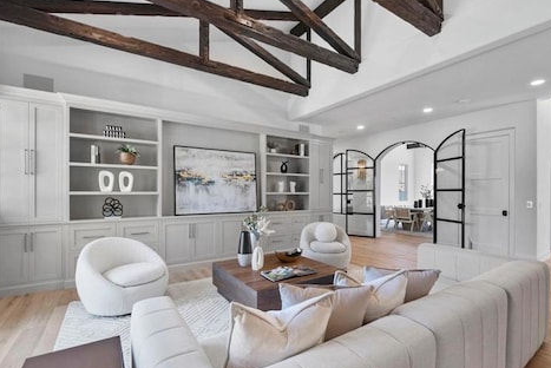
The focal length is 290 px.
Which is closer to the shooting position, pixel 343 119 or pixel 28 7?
pixel 28 7

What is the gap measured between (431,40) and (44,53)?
4.93 metres

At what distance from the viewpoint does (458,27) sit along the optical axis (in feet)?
10.5

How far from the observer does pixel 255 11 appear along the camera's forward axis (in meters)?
4.59

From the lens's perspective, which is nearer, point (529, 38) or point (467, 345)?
point (467, 345)

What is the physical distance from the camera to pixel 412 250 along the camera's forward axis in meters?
6.04

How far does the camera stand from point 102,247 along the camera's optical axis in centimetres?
303

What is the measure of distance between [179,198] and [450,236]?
17.3 feet

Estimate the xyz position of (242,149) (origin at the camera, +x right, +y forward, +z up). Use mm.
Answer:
(-622, 5456, 639)

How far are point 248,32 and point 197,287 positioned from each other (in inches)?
122

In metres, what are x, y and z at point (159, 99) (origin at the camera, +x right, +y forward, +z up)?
(-1.89, 4.77, 1.36)

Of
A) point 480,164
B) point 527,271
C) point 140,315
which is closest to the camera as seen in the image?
point 140,315

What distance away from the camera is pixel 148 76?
4.68 m

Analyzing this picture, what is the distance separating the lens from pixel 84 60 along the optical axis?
4.20m

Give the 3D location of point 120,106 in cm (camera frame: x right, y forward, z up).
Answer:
(-215, 406, 106)

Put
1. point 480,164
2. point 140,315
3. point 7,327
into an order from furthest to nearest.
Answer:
point 480,164 > point 7,327 > point 140,315

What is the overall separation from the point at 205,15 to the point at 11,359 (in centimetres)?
339

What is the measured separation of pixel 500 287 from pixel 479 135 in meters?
4.86

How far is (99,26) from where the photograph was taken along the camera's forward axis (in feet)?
13.9

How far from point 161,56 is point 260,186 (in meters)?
2.67

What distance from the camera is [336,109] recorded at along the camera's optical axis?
17.3ft

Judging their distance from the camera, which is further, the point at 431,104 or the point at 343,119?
the point at 343,119

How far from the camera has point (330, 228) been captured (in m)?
4.45
